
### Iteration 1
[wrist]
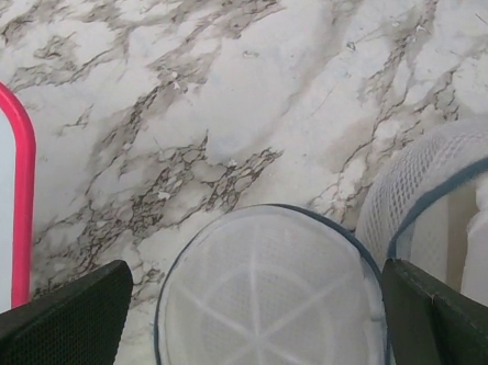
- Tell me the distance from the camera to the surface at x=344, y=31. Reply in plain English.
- Looks like 377 mm.
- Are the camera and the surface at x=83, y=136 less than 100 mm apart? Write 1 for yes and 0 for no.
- 0
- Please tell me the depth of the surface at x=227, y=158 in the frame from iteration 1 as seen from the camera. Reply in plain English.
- It's roughly 357 mm from the lens.

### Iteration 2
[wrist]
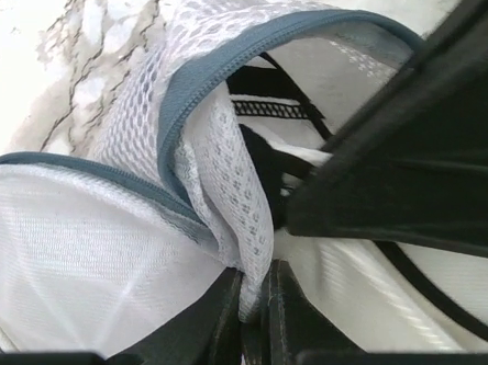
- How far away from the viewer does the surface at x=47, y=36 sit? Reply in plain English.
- I'd say 286 mm.
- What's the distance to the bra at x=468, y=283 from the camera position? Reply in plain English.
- Estimated at 129 mm.
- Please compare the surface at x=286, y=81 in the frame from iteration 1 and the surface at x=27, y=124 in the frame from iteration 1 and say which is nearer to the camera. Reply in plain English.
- The surface at x=27, y=124 in the frame from iteration 1 is in front.
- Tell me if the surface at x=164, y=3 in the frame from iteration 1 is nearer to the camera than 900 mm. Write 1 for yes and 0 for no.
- 1
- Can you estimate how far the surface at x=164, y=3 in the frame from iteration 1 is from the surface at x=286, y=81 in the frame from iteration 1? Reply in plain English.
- They're about 117 mm apart.
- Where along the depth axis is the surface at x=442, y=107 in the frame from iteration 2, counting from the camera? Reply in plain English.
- Approximately 105 mm.
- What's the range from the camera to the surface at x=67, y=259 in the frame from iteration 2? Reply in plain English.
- It's about 178 mm away.
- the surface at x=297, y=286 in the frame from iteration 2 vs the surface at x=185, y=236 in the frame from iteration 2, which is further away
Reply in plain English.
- Probably the surface at x=185, y=236 in the frame from iteration 2.
